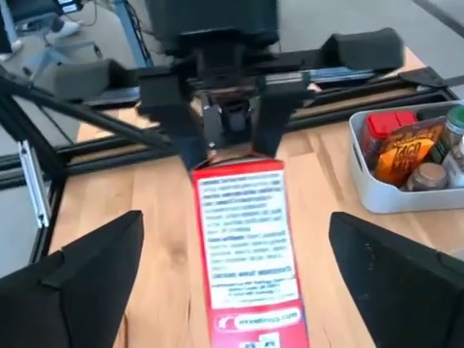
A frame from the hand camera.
Query: Give me the side offset to the red carton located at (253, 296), measured from the fingertips. Answer in centimeters.
Result: 0.7 centimeters right, more or less.
Query: In the wrist image, what vertical offset does the red carton have from the end effector's pointing axis in centimeters?
Result: Around 3.5 centimeters down, I think.
Query: Tell me the distance from the viewpoint to the red carton. Answer in centimeters.
Result: 12.6 centimeters from the camera.
